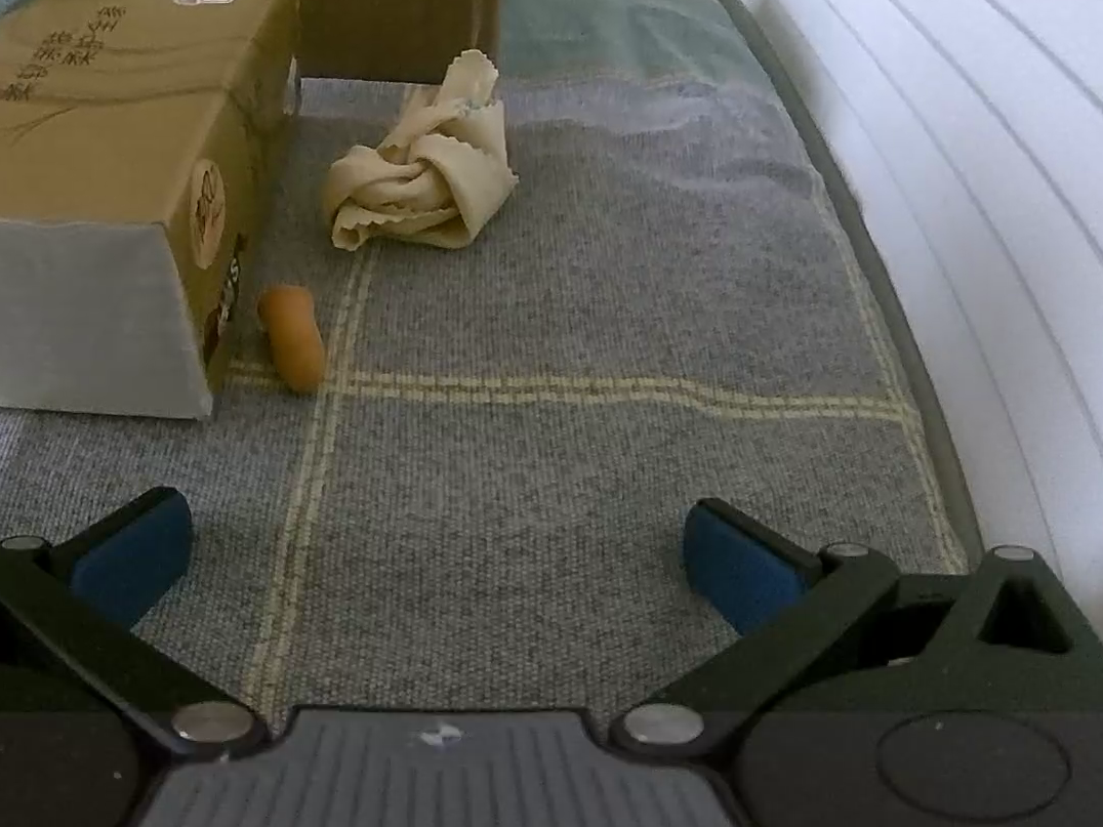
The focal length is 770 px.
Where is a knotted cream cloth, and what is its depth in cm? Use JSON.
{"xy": [435, 178], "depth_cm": 20.1}
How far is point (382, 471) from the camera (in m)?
0.163
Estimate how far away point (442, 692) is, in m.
0.129
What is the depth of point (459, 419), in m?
0.173
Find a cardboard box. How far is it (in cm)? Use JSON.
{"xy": [47, 239], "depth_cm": 13.2}
